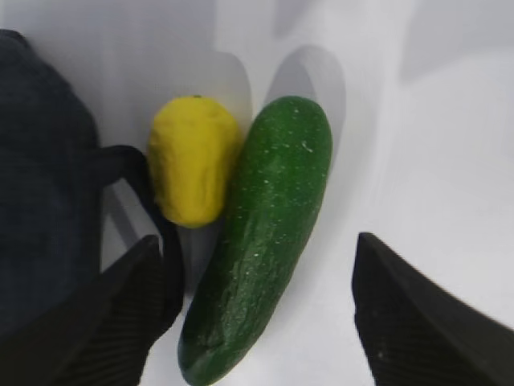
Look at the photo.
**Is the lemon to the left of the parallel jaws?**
yep

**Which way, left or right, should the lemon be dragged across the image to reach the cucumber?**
right

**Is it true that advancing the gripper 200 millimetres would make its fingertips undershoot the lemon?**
nope

